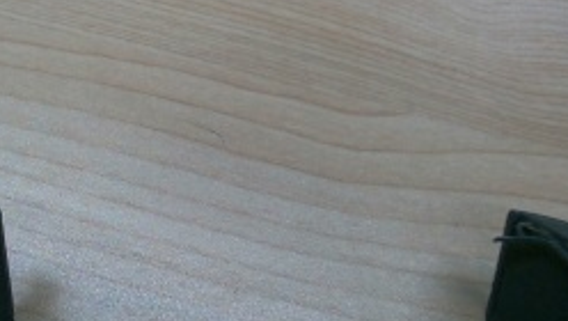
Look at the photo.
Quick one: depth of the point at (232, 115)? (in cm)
11.7cm
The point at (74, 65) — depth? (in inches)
4.7in
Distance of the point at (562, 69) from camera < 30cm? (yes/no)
yes
